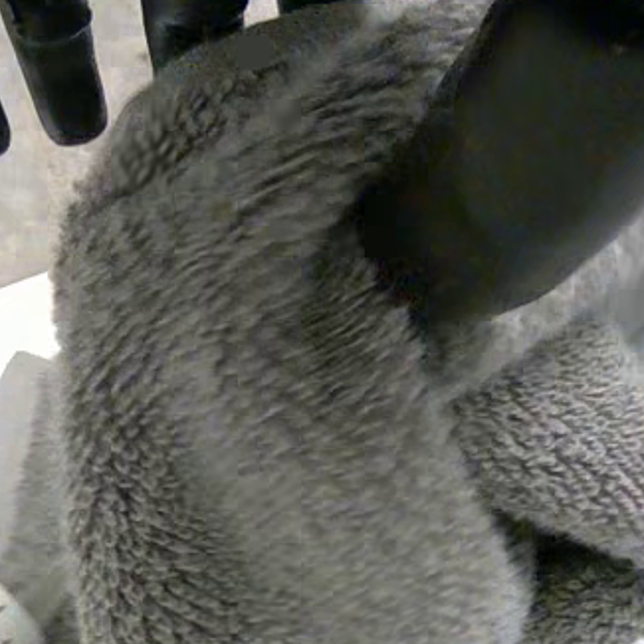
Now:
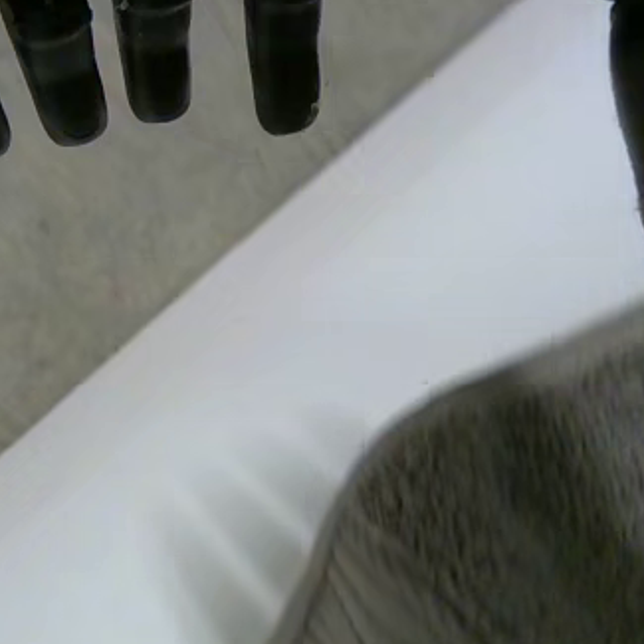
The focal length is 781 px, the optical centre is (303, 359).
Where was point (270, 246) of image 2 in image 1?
[2, 308]
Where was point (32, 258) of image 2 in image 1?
out of view
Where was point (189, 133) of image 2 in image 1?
out of view
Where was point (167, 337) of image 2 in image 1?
out of view
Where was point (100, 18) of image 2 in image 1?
out of view
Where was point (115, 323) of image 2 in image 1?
out of view
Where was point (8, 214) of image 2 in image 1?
out of view
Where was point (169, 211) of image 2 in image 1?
out of view
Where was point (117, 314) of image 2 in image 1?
out of view
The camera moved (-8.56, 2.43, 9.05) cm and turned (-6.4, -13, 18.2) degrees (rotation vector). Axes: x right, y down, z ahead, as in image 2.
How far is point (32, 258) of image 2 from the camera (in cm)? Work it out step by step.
Same point in image 1: out of view, so can't triangulate
Estimated depth ≈ 55.6 cm
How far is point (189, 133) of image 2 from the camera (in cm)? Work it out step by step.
Same point in image 1: out of view, so can't triangulate
Estimated depth ≈ 58.7 cm
